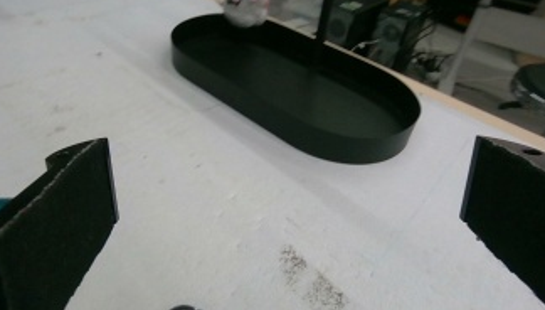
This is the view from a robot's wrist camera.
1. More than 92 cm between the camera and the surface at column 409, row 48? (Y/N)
Y
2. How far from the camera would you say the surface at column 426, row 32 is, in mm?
around 2177 mm
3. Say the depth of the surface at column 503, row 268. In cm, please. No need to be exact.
around 26 cm
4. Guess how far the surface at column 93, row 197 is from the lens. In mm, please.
around 77 mm
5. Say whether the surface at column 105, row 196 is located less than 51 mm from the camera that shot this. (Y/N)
N
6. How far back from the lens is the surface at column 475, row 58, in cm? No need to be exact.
around 226 cm
